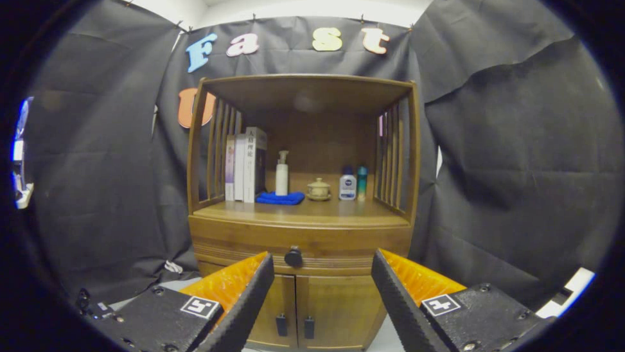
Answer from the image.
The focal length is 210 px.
How far away from the viewer does the spot at (328, 147) sit? ~77.9 cm.
Next: the spot at (293, 212) or the little lidded pot, which is closer to the camera? The spot at (293, 212).
